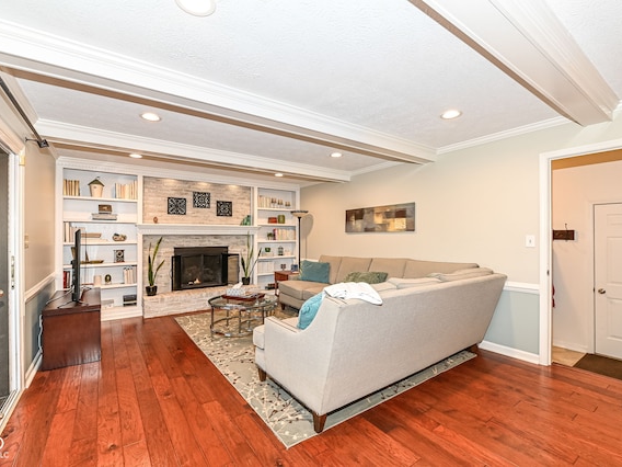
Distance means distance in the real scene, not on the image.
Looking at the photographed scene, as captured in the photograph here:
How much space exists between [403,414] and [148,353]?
275 centimetres

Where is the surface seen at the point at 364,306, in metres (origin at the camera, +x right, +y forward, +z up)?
(0.33, 1.98, -0.46)

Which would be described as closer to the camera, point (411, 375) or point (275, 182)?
point (411, 375)

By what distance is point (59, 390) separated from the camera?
2670mm

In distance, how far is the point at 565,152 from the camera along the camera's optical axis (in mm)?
3077

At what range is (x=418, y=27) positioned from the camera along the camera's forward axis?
5.65 ft

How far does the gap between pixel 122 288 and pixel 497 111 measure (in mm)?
5650

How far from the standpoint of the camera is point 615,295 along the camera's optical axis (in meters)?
3.86

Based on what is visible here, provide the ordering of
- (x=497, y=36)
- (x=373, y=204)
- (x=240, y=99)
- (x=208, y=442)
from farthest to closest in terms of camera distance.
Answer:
(x=373, y=204) > (x=240, y=99) > (x=208, y=442) > (x=497, y=36)

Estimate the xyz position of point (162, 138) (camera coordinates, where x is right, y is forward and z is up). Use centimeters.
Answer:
(-172, 362, 110)

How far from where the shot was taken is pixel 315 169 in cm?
520

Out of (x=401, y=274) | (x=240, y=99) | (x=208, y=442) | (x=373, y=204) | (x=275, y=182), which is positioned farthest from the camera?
(x=275, y=182)

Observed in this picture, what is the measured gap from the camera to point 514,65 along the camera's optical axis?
6.09 feet

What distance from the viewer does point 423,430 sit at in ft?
7.06

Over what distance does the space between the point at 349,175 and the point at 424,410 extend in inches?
158

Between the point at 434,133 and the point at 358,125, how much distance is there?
0.93m

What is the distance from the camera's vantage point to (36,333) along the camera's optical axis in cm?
320

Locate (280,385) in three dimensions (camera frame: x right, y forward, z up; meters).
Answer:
(-0.24, 2.48, -1.20)

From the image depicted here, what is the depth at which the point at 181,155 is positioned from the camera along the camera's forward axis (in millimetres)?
3890

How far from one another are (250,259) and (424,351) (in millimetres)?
4163

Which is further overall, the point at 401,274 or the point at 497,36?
the point at 401,274

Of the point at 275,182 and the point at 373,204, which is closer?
the point at 373,204

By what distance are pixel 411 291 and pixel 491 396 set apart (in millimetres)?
1234
